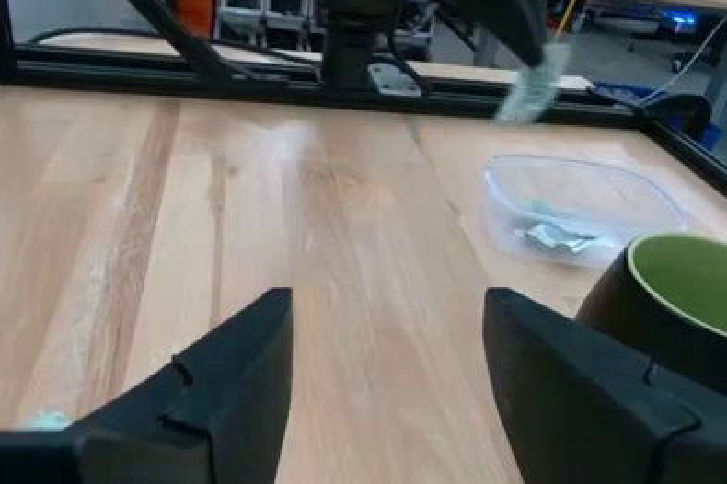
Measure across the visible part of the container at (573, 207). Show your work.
True span ≈ 17.2 cm
Edge pixels: (489, 204), (683, 223)
Span in pixels = sqrt((683 - 489)^2 + (223 - 204)^2) = 195 px
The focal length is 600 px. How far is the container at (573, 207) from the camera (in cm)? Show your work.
Depth = focal length * true span / span in pixels = 600 * 17.2 / 195 = 52.9 cm
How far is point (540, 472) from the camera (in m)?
0.084
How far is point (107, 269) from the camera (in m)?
0.378
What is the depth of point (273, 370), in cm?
8.5
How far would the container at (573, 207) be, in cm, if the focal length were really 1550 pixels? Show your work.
Depth = focal length * true span / span in pixels = 1550 * 17.2 / 195 = 136.7 cm
